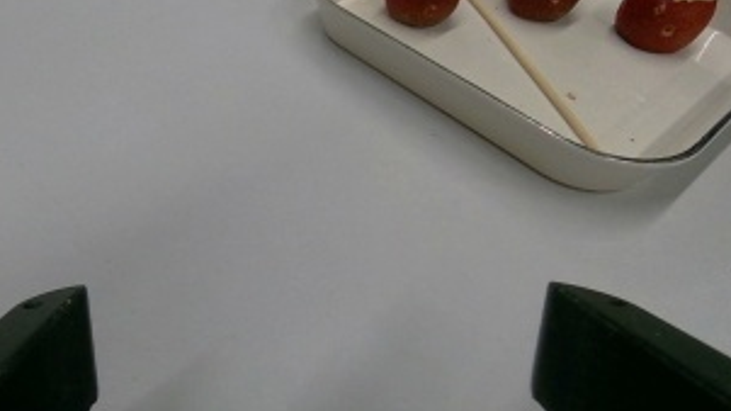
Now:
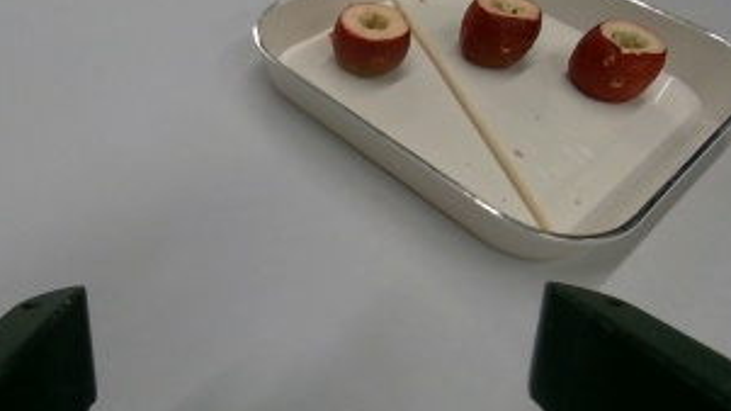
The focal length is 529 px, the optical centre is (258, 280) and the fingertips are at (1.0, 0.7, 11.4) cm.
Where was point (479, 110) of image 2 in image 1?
[530, 58]
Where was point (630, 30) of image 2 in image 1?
out of view
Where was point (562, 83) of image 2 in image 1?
[609, 36]
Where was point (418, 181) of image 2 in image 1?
[478, 116]
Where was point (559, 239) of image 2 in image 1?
[626, 162]
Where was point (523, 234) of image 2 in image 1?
[589, 159]
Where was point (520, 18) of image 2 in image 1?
out of view
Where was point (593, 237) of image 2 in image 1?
[659, 161]
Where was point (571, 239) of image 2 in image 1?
[638, 162]
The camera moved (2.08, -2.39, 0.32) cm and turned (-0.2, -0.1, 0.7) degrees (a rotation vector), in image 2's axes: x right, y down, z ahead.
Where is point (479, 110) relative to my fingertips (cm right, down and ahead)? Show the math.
Match in image 1: (530, 58)
Lens distortion: small
Without the rotation = (530, 58) rotated by (0.2, 0.1, -0.7) degrees = (529, 52)
Disparity in y = 52 - 110 = -58 px
Pixels from centre = 52 - 280 = -228 px
Depth = (focal length * move down - pixels from centre * move ahead) / disparity = (529 * (-2.39) - (-228) * 0.32) / (-58) = (-1264.31 - (-72.96)) / (-58) = -1191.35 / (-58) = 20.5 cm
Right of the camera = (x - centre x) * depth / focal length = (479 - 258) * 20.5 / 529 = 8.6 cm
Down from the camera = (y - centre y) * depth / focal length = (110 - 280) * 20.5 / 529 = -6.6 cm
From the fingertips = (right, down, depth) - fingertips = (8.6, -6.6, 20.5) - (1.0, 0.7, 11.4) = (7.6, -7.3, 9.1) cm
Would the fingertips close on that exact spot? no
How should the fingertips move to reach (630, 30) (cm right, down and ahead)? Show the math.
Match in image 1: out of view, so can't triangulate
Depth: about 20.2 cm
Right of the camera: about 14.4 cm
Down from the camera: about -9.6 cm
From the fingertips = (right, down, depth) - fingertips = (14.4, -9.6, 20.2) - (1.0, 0.7, 11.4) = (13.4, -10.3, 8.8) cm
Would the fingertips close on that exact spot? no
